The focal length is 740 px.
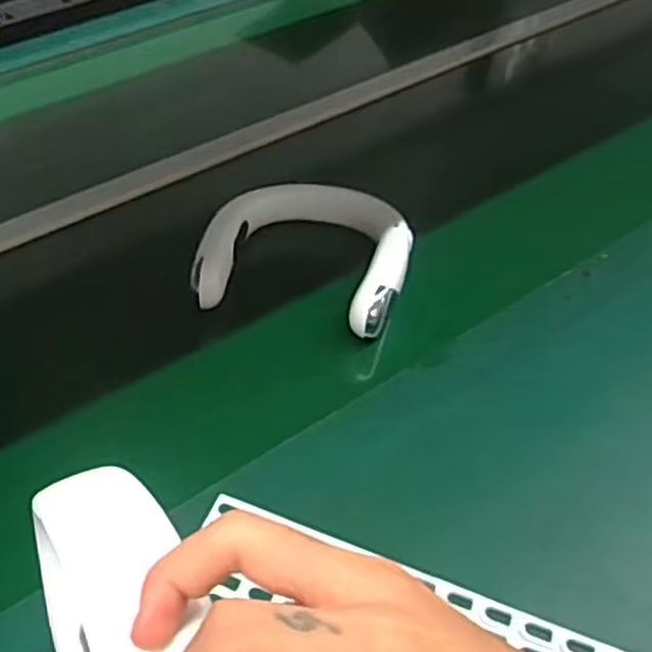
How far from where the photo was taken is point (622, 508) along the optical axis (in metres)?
0.577

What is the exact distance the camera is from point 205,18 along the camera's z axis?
1541mm

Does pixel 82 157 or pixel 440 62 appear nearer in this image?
pixel 440 62

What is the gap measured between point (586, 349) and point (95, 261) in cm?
111.0

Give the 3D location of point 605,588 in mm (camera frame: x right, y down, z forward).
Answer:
(175, 174, 533)

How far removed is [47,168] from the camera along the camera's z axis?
1.441m

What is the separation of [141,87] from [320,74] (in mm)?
401

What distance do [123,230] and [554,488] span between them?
3.858 ft

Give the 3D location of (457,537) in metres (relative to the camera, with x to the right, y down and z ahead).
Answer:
(0.088, 0.154, 0.562)

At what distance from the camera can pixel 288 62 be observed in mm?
1654

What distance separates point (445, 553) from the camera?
0.552 m

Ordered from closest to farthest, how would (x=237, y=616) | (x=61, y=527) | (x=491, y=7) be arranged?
1. (x=237, y=616)
2. (x=61, y=527)
3. (x=491, y=7)

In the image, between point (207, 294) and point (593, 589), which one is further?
point (207, 294)

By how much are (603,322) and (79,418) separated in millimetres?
469

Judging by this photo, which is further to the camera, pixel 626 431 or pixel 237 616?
pixel 626 431

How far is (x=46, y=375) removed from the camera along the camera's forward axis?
1501 millimetres

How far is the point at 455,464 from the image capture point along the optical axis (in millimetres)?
596

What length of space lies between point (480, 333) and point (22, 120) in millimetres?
1086

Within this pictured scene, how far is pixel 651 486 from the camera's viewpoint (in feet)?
1.932

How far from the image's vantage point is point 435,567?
0.545 meters

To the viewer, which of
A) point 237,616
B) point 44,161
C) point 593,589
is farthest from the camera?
point 44,161

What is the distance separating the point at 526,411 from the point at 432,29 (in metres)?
1.528

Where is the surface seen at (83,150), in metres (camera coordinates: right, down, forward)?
(-0.514, -0.369, 1.483)
